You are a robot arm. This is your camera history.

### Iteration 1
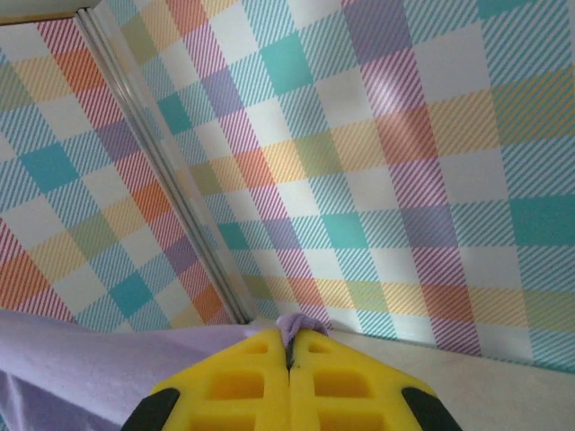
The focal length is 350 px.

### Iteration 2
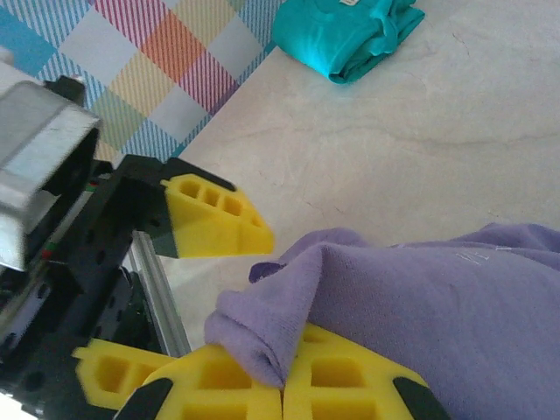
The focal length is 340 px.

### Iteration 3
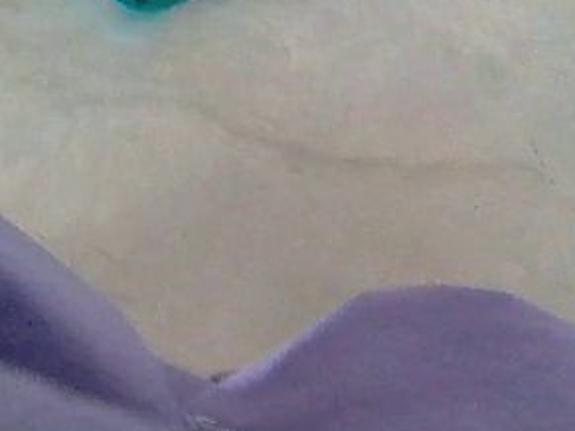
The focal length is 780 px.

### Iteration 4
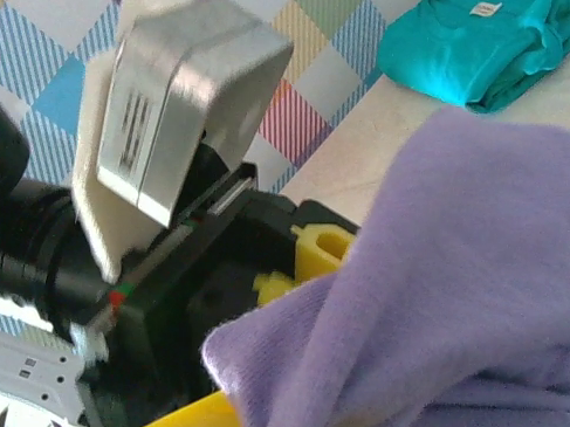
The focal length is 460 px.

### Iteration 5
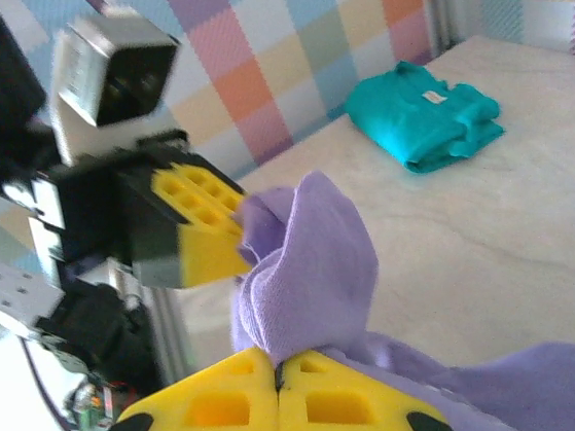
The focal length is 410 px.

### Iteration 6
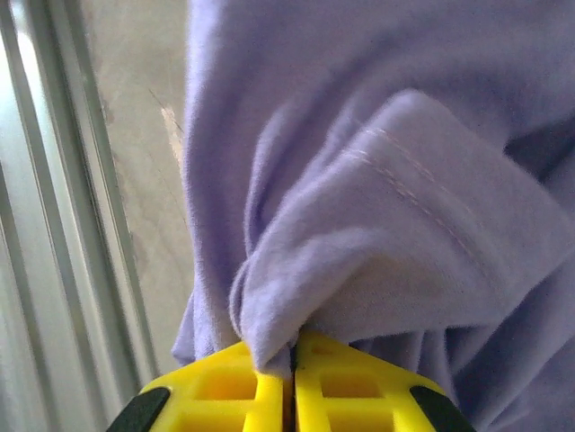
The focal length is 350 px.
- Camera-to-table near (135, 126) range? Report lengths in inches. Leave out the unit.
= 7.4
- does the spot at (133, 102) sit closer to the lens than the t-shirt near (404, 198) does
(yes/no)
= No
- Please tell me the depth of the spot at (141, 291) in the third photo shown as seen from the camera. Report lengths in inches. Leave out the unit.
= 15.7
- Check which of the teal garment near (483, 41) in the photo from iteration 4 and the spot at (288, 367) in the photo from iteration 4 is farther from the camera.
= teal garment near (483, 41) in the photo from iteration 4
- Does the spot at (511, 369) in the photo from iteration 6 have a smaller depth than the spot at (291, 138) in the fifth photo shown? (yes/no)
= Yes
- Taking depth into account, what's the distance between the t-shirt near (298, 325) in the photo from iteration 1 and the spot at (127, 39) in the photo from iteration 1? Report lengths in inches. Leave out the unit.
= 36.8
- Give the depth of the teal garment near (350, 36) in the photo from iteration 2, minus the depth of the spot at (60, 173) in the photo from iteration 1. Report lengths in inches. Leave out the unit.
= -13.0
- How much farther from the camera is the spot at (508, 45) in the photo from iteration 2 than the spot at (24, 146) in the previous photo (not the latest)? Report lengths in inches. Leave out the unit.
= 5.3
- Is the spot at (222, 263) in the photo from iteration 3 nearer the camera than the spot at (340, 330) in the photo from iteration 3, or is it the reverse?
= spot at (340, 330) in the photo from iteration 3
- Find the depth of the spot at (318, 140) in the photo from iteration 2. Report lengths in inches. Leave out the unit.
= 18.0
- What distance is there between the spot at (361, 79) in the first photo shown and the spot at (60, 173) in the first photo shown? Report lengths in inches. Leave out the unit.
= 26.1
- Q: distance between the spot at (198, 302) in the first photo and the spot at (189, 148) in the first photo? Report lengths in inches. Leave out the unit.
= 17.6
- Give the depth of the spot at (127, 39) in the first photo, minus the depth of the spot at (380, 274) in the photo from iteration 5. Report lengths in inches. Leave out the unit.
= 13.5
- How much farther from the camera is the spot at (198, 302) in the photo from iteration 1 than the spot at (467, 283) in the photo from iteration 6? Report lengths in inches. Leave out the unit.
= 38.0
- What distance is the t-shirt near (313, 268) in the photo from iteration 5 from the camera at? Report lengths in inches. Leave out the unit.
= 4.0
